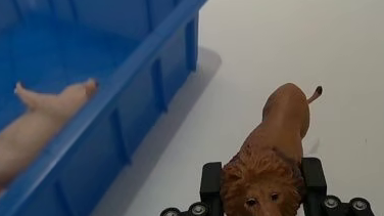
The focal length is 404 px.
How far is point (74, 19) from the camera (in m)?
0.341
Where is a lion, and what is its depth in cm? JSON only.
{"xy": [275, 147], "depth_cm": 16.6}
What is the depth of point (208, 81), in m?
0.309
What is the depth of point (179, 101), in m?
0.291
